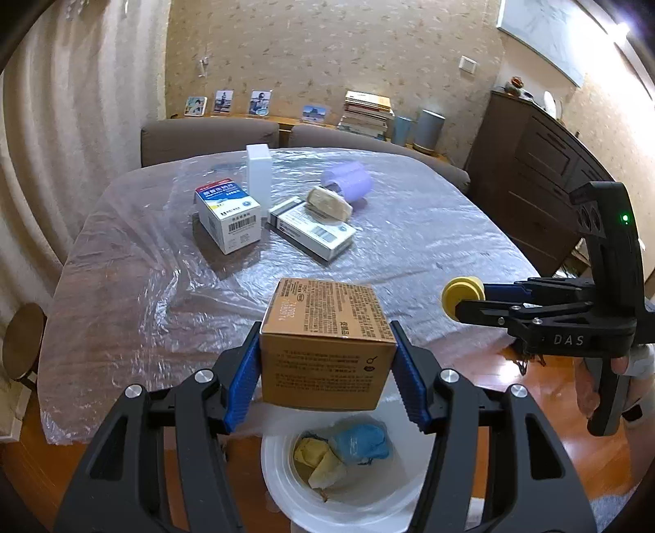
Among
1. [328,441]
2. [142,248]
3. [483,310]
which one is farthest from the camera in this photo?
[328,441]

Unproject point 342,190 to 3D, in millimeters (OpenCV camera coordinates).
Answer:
(23, -101, 310)

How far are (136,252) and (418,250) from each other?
0.326 m

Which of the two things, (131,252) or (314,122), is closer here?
(131,252)

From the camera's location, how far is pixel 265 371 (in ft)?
0.328

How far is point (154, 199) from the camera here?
289mm

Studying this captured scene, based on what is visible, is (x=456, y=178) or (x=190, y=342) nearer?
(x=190, y=342)

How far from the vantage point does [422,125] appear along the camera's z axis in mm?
1093

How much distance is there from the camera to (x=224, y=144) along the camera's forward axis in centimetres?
110.5

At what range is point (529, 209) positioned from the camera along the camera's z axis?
2.841ft

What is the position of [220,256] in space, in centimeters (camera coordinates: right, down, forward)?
(-10.4, -1.3, 23.6)

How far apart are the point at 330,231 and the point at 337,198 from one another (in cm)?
3.9

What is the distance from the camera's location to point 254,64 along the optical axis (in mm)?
1016

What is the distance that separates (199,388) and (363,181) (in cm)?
32.4

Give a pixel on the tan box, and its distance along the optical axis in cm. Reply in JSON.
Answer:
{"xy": [328, 345], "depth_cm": 9.4}

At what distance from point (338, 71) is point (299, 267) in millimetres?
1298

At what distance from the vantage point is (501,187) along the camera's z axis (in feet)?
2.860

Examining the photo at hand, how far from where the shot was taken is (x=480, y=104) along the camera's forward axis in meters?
0.953

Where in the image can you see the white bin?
(278, 463)

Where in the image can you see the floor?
[512,369]
